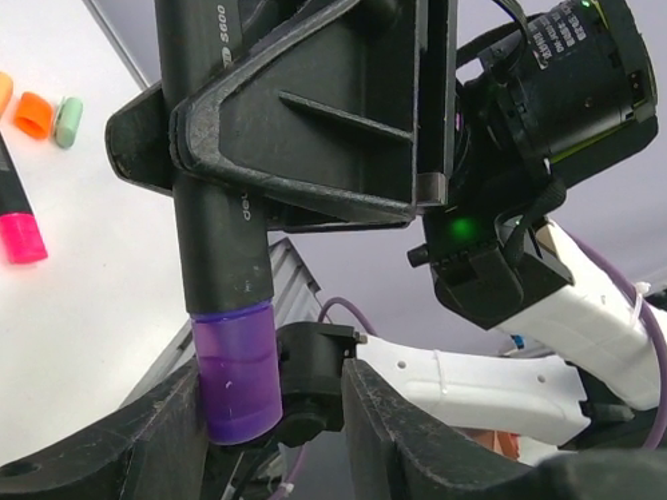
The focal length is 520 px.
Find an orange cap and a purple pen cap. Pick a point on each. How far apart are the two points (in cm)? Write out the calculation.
Orange cap: at (34, 115), depth: about 40.8 cm
Purple pen cap: at (235, 342), depth: about 12.2 cm
Gap across the image: about 25.1 cm
Depth gap = 40.8 - 12.2 = 28.6 cm
Distance = sqrt(gap across the image^2 + depth gap^2) = sqrt(25.1^2 + 28.6^2) = 38.1 cm
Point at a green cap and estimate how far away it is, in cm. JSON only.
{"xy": [70, 114], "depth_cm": 43.5}
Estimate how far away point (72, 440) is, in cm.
8.8
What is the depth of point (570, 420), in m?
0.40
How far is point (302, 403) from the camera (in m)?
0.39
